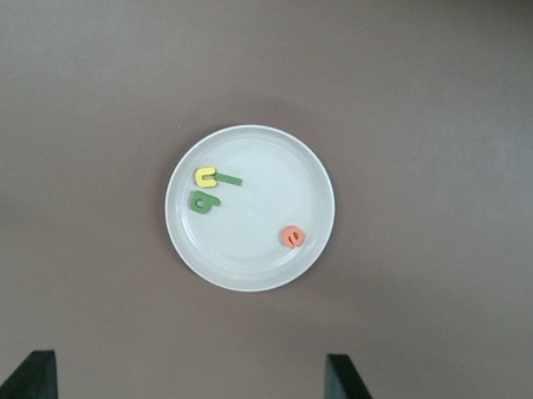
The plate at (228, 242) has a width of 19.7 cm.
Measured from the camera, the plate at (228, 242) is 56.0 cm away.
